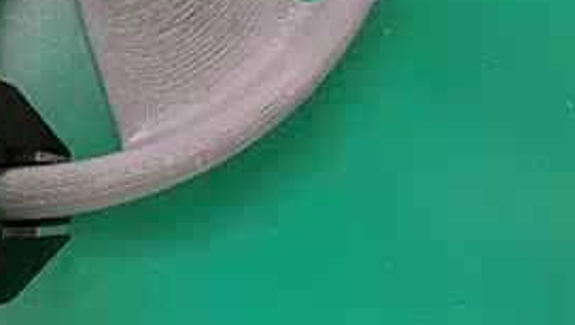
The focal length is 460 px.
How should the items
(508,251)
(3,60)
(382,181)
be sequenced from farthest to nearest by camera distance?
1. (508,251)
2. (382,181)
3. (3,60)

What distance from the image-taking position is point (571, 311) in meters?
0.28

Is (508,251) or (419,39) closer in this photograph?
(419,39)

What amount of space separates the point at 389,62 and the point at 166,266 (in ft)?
0.45

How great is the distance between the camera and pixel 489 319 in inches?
9.67

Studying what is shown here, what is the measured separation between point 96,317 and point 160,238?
1.45 inches

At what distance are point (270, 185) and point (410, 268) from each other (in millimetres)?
84

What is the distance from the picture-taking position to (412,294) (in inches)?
8.82

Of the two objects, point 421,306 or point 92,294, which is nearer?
point 92,294

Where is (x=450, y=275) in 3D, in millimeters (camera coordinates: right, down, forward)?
(82, 57, 235)

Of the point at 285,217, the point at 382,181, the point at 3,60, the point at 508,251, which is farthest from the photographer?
the point at 508,251

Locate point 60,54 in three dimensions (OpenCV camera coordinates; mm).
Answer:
(-82, -39, 163)

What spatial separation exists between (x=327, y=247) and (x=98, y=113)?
0.11m

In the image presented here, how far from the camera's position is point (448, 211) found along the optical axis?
23.6 centimetres

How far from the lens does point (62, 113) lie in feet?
0.53

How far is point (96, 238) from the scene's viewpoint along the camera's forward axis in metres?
0.16

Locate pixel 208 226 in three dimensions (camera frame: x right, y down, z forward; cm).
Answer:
(-3.2, 2.6, 18.1)

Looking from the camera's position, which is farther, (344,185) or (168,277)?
(344,185)

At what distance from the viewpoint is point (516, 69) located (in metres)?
0.26

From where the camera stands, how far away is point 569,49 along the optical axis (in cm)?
28.0

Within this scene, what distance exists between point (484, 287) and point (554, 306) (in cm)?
5.8

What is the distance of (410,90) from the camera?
22.8 centimetres

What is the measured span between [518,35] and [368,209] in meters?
0.14
